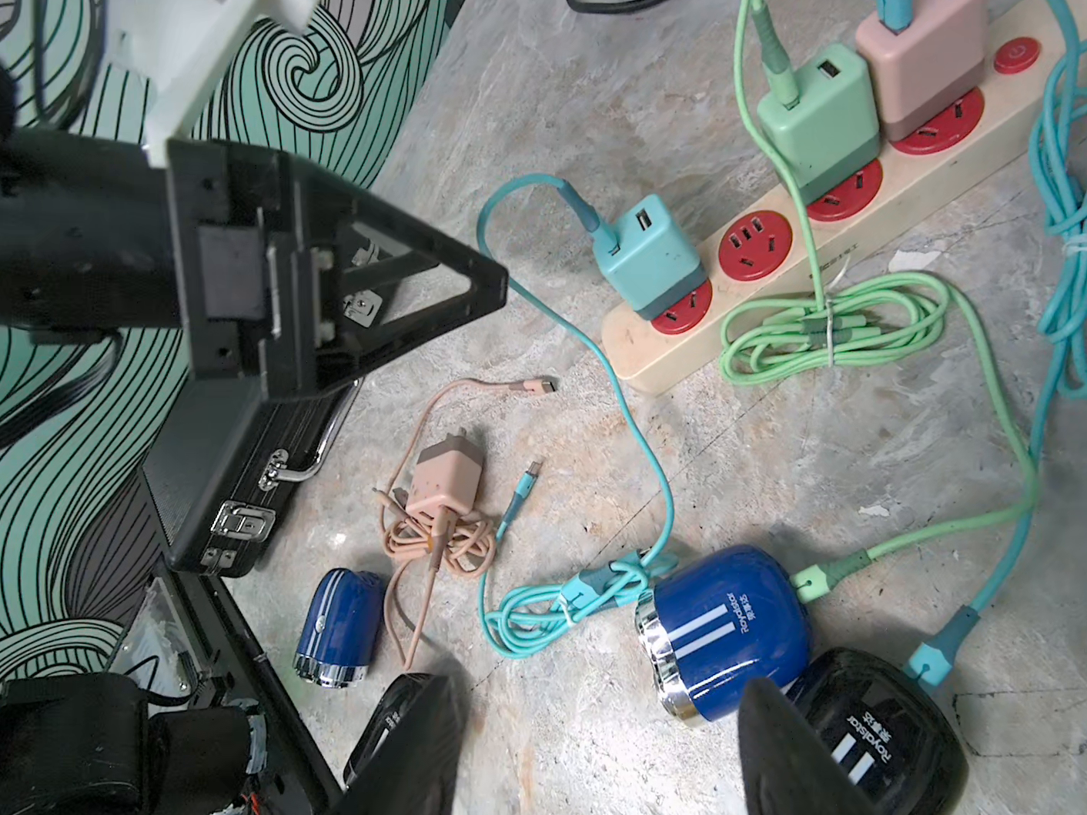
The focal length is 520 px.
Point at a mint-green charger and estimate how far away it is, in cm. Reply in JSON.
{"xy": [817, 109], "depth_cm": 21.2}
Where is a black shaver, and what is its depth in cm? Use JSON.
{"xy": [870, 747], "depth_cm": 17.8}
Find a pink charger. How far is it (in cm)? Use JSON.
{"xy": [918, 35], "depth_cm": 19.7}
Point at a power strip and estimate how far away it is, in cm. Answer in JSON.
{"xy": [645, 350], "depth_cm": 28.0}
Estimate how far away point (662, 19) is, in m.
0.40
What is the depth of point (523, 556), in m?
0.32
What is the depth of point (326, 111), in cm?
58.4
